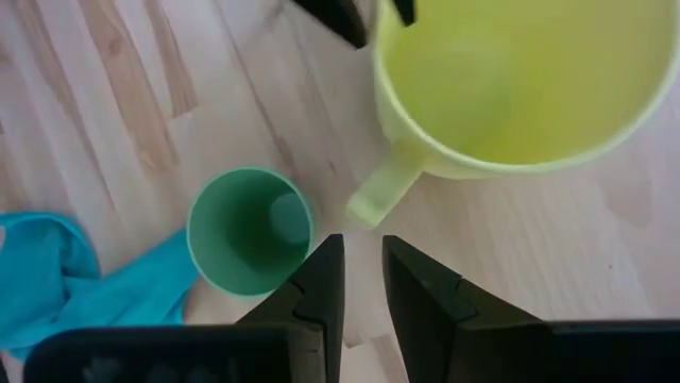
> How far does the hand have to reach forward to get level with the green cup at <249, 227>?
0.188 m.
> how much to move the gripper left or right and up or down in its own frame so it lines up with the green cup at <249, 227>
0.092 m left and 0.085 m down.
